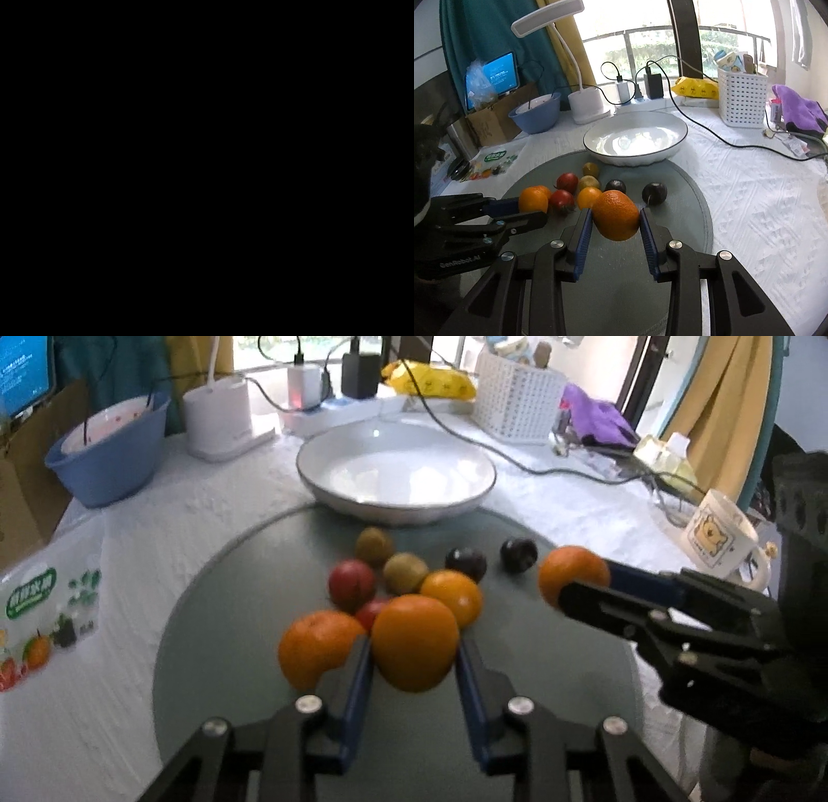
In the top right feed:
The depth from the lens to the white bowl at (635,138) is 306 millimetres.
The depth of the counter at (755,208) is 149 millimetres.
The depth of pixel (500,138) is 423 millimetres.
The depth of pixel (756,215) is 142 millimetres.
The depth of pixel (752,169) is 195 millimetres.
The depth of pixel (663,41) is 1356 millimetres.
